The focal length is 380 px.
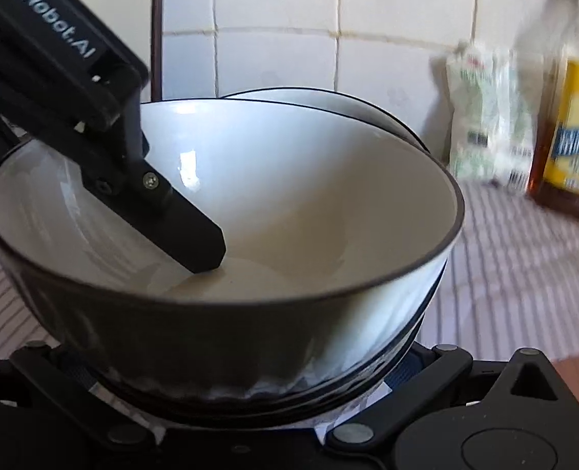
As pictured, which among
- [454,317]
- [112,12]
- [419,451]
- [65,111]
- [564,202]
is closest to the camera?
[419,451]

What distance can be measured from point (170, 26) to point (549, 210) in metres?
0.492

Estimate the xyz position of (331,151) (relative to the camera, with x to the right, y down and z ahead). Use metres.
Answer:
(0.017, -0.032, 0.146)

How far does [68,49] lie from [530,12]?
0.441 metres

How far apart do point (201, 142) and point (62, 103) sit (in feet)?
0.260

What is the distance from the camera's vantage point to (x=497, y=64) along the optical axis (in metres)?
0.334

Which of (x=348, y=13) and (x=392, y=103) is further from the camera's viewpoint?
(x=392, y=103)

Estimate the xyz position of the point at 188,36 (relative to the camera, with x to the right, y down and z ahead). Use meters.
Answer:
(-0.121, -0.251, 0.420)

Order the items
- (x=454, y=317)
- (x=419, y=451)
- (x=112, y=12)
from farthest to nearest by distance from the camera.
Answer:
1. (x=112, y=12)
2. (x=454, y=317)
3. (x=419, y=451)

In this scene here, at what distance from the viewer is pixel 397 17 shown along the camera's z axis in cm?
35.2

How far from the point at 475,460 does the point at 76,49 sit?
0.108 meters

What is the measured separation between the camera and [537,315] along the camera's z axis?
0.211 meters

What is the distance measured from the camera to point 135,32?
0.379 meters

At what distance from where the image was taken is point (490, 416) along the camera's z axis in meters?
0.058

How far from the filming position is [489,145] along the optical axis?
34.1cm

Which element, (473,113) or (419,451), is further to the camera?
(473,113)

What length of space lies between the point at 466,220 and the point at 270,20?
30.1cm

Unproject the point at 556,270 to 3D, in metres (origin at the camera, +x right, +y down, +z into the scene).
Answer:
(0.216, 0.027, 0.250)

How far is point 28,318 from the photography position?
18.7 cm

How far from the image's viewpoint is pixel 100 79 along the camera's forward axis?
0.072 meters

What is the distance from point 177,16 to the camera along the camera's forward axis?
40.8 centimetres

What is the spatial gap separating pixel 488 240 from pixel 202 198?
9.24 inches

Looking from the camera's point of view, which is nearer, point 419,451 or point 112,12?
point 419,451
